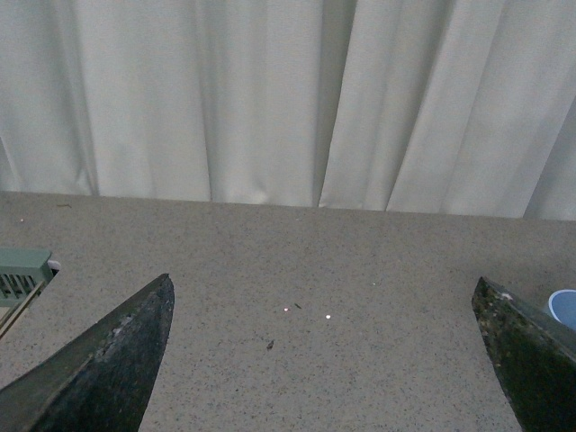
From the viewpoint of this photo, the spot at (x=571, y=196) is 664 mm away.
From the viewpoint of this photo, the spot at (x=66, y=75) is 556 mm away.
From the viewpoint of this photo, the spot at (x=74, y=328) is 415 mm away.
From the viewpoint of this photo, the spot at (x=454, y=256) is 574 mm away.
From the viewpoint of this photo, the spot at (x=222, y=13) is 498 mm away.
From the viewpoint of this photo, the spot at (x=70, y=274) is 486 mm away.
